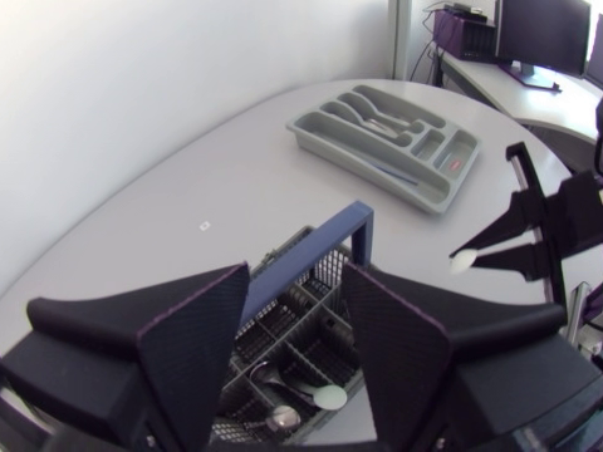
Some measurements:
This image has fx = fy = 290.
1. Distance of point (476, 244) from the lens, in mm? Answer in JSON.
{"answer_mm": 204}
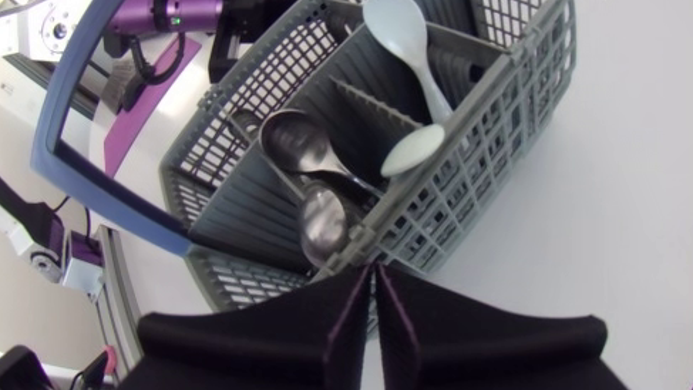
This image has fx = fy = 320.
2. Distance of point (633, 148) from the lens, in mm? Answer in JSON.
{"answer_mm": 158}
